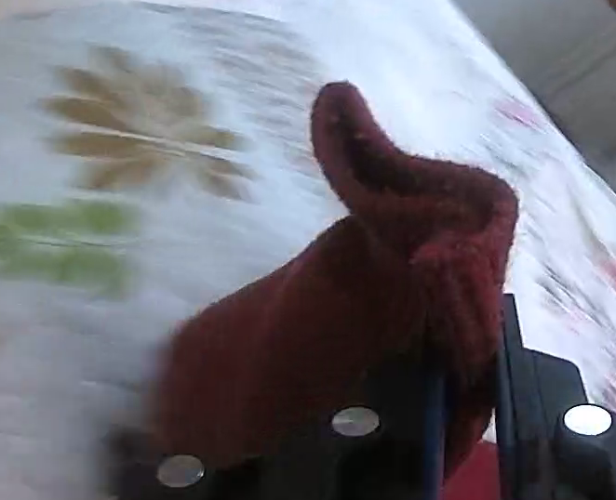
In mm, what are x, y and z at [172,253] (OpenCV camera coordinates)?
(-70, 3, 286)

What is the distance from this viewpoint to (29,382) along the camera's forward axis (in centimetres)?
21.8

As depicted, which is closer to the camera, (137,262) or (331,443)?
(331,443)

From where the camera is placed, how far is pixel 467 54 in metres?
1.148

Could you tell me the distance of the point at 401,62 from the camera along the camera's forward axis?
100.4cm

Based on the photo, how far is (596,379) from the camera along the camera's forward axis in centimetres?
84.3

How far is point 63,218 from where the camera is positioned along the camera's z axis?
0.848ft

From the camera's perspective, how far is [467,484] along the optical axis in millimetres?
334

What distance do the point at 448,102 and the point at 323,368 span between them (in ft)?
3.183

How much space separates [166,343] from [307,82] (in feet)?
1.013

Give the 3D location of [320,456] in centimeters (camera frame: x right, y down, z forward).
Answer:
(0.0, 2.7, 7.2)

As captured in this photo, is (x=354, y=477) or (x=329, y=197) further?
(x=329, y=197)

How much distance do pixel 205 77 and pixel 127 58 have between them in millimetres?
58

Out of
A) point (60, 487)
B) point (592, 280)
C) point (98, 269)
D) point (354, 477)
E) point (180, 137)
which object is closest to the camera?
point (354, 477)

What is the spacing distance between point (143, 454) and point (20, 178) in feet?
0.454

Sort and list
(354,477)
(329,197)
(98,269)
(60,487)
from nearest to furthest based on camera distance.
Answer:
(354,477)
(60,487)
(98,269)
(329,197)

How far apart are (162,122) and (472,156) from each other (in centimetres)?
75.5

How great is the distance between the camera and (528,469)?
0.067 meters

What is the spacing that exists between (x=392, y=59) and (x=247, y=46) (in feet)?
2.023

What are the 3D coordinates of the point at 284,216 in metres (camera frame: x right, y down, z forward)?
(-0.014, -0.020, 0.342)

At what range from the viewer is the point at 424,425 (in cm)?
7.6

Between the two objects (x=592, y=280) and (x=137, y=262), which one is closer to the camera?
(x=137, y=262)

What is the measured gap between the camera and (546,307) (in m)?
0.881
